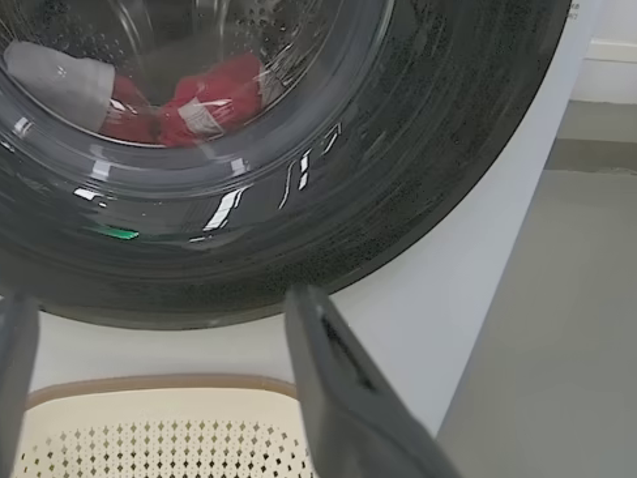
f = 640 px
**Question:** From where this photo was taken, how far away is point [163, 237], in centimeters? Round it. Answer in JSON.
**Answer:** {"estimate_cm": 43}

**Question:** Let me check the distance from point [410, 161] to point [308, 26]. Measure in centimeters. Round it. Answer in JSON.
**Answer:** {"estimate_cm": 12}

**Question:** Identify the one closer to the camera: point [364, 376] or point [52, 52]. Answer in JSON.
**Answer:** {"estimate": "point [364, 376]"}

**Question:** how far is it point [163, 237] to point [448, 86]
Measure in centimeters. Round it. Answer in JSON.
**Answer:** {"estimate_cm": 21}

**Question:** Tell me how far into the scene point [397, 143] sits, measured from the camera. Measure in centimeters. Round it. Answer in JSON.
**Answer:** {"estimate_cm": 42}

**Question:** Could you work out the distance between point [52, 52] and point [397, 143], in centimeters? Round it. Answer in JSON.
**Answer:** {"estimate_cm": 26}

